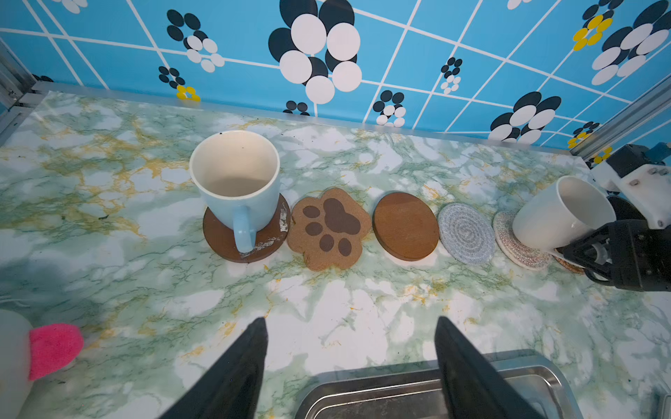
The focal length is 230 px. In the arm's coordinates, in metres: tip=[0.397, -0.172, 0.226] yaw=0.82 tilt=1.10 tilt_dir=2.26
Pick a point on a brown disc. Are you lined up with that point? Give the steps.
Brown disc: pixel (404, 219)
Spot straight below the gripper: (299, 358)
Offset right in the image ≈ 0.147 m
Offset up in the image ≈ 0.180 m
Image right, in the arm's axes = (cos(yaw), sin(yaw)) = (cos(0.82), sin(0.82)) = (0.682, 0.731)
Image up, in the arm's axes = (-sin(yaw), cos(yaw)) = (-0.731, 0.682)
Move = offset right × image right + offset up × image up = 0.147 × (0.682, 0.731) + 0.180 × (-0.731, 0.682) = (-0.031, 0.230) m
Goal = tip + move = (0.397, -0.172) + (-0.031, 0.230) = (0.366, 0.058) m
Length of the move = √((-0.031)² + 0.230²) = 0.232 m
Lined up (within 0.02 m)? 0.232 ≥ 0.02, so no
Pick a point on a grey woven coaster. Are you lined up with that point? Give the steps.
Grey woven coaster: pixel (467, 233)
Spot straight below the gripper: (299, 358)
Offset right in the image ≈ 0.260 m
Offset up in the image ≈ 0.169 m
Image right, in the arm's axes = (cos(yaw), sin(yaw)) = (cos(0.82), sin(0.82)) = (0.682, 0.731)
Image up, in the arm's axes = (-sin(yaw), cos(yaw)) = (-0.731, 0.682)
Move = offset right × image right + offset up × image up = 0.260 × (0.682, 0.731) + 0.169 × (-0.731, 0.682) = (0.054, 0.305) m
Goal = tip + move = (0.397, -0.172) + (0.054, 0.305) = (0.451, 0.133) m
Length of the move = √(0.054² + 0.305²) = 0.310 m
Lined up (within 0.02 m)? 0.310 ≥ 0.02, so no
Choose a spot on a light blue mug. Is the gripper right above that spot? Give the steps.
Light blue mug: pixel (234, 163)
Spot straight below the gripper: (299, 358)
Offset right in the image ≈ -0.106 m
Offset up in the image ≈ 0.181 m
Image right, in the arm's axes = (cos(yaw), sin(yaw)) = (cos(0.82), sin(0.82)) = (0.682, 0.731)
Image up, in the arm's axes = (-sin(yaw), cos(yaw)) = (-0.731, 0.682)
Move = offset right × image right + offset up × image up = -0.106 × (0.682, 0.731) + 0.181 × (-0.731, 0.682) = (-0.205, 0.046) m
Goal = tip + move = (0.397, -0.172) + (-0.205, 0.046) = (0.192, -0.126) m
Length of the move = √((-0.205)² + 0.046²) = 0.210 m
Lined up (within 0.02 m)? 0.210 ≥ 0.02, so no
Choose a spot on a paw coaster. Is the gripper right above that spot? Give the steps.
Paw coaster: pixel (332, 221)
Spot straight below the gripper: (299, 358)
Offset right in the image ≈ 0.030 m
Offset up in the image ≈ 0.165 m
Image right, in the arm's axes = (cos(yaw), sin(yaw)) = (cos(0.82), sin(0.82)) = (0.682, 0.731)
Image up, in the arm's axes = (-sin(yaw), cos(yaw)) = (-0.731, 0.682)
Move = offset right × image right + offset up × image up = 0.030 × (0.682, 0.731) + 0.165 × (-0.731, 0.682) = (-0.100, 0.134) m
Goal = tip + move = (0.397, -0.172) + (-0.100, 0.134) = (0.297, -0.038) m
Length of the move = √((-0.100)² + 0.134²) = 0.167 m
Lined up (within 0.02 m)? 0.167 ≥ 0.02, so no
